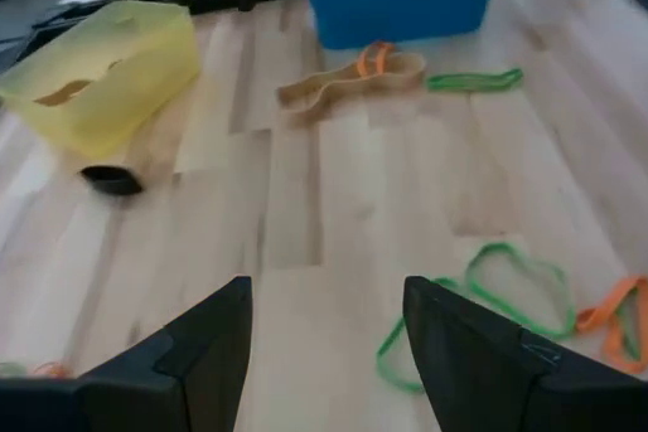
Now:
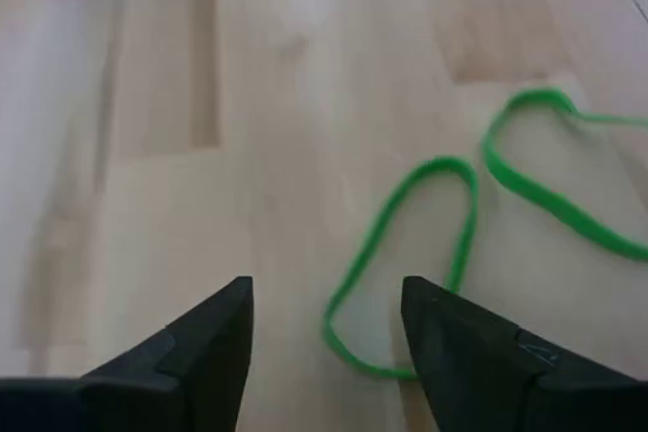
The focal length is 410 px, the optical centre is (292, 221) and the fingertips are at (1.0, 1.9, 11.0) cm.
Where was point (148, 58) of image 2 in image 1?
[282, 213]
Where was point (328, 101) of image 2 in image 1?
[383, 243]
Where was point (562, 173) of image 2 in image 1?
[510, 291]
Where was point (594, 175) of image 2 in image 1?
[527, 294]
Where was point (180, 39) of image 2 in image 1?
[300, 203]
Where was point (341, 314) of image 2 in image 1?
[386, 354]
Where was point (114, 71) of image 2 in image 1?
[264, 220]
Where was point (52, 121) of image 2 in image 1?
[231, 247]
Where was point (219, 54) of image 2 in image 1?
[323, 214]
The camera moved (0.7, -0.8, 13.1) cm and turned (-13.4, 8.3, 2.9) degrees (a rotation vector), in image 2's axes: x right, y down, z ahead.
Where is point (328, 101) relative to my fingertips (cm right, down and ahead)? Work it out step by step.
Match in image 1: (383, 243)
Lens distortion: small
With the camera's turn undone = (383, 243) rotated by (13.4, -8.3, -2.9) degrees = (321, 144)
Shift in y = 144 - 101 = 43 px
Pixels from centre = 144 - 221 = -77 px
Depth = (focal length * move down - pixels from centre * move ahead) / shift = (410 * (-0.8) - (-77) * 13.1) / 43 = (-328 - (-1008.7)) / 43 = 680.7 / 43 = 15.8 cm
Right of the camera = (x - centre x) * depth / focal length = (328 - 292) * 15.8 / 410 = 1.4 cm
Down from the camera = (y - centre y) * depth / focal length = (101 - 221) * 15.8 / 410 = -4.6 cm
From the fingertips = (right, down, depth) - fingertips = (1.4, -4.6, 15.8) - (1.0, 1.9, 11.0) = (0.4, -6.5, 4.8) cm
Between the fingers? no
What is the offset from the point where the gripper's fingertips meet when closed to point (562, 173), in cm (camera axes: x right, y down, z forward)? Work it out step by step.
Match in image 1: (510, 291)
Lens distortion: small
With the camera's turn undone = (510, 291) rotated by (13.4, -8.3, -2.9) degrees = (438, 184)
Shift in x = 438 - 562 = -124 px
Pixels from centre = 438 - 292 = 146 px
Depth = (focal length * move right - pixels from centre * move ahead) / shift = (410 * 0.7 - 146 * 13.1) / (-124) = (287 - 1912.6) / (-124) = -1625.6 / (-124) = 13.1 cm
Right of the camera: about 8.8 cm
Down from the camera: about -1.6 cm
From the fingertips = (right, down, depth) - fingertips = (8.8, -1.6, 13.1) - (1.0, 1.9, 11.0) = (7.8, -3.5, 2.1) cm
Between the fingers? no
